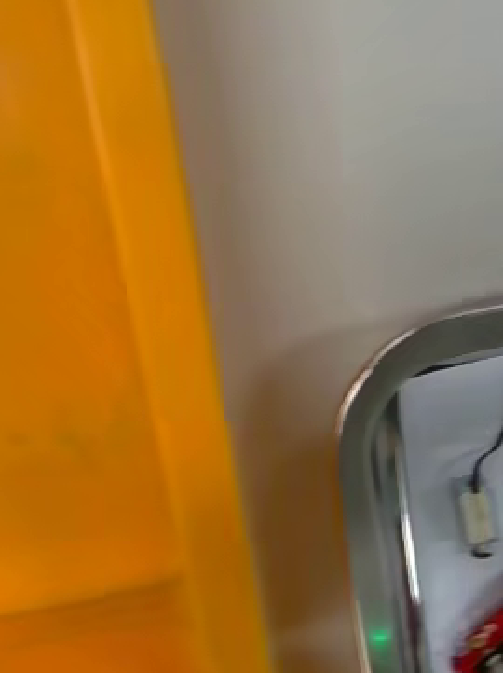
**In terms of distance from the camera, does point 108,235 exceed point 94,41?**
yes

**In terms of distance from the camera, does point 136,213 exceed point 312,321?**
no

**Given 0.4 m, is point 440,481 nearer the camera than that?**
yes

